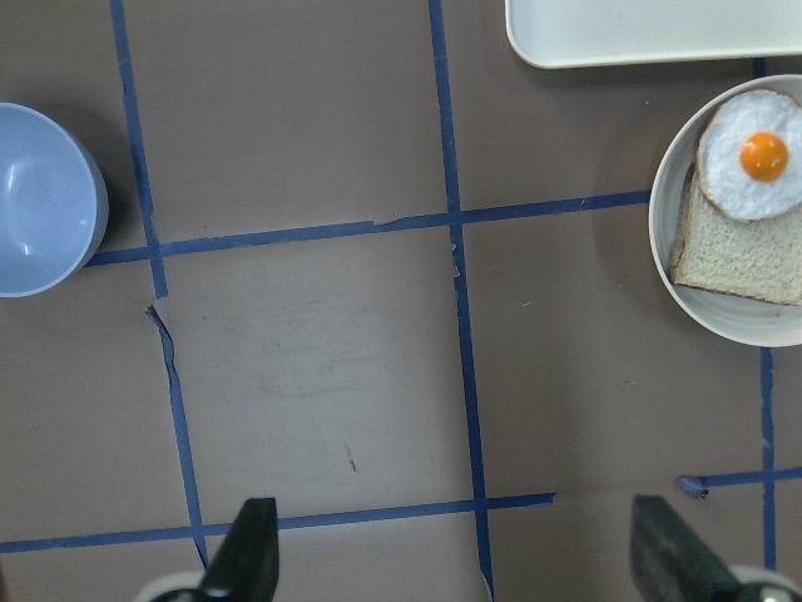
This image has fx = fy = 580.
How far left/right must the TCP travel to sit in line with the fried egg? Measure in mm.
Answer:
right 234
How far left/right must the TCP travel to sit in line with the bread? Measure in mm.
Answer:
right 225
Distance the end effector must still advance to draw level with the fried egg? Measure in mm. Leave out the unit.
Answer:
276
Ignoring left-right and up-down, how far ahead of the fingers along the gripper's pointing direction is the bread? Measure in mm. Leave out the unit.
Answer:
285
